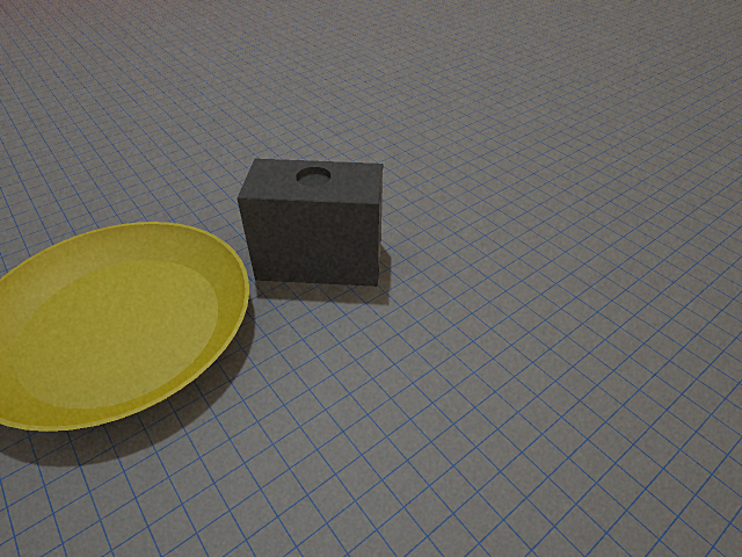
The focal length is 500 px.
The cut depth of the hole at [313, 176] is 0.2 inches.
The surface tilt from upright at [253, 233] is 0 deg.
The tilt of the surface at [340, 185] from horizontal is 0 deg.
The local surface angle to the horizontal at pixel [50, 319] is 0 deg.
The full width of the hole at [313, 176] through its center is 0.8 inches.
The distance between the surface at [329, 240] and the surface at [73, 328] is 5.9 inches.
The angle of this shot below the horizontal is 44 deg.
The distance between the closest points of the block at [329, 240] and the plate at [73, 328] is 0.2 inches.
